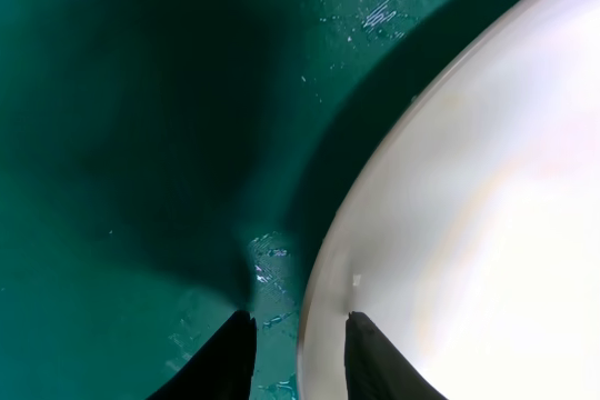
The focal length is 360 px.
Hey, is the tray @ (499, 222) within 3 cm of your fingertips right now?
1) Yes
2) No
=> 2) No
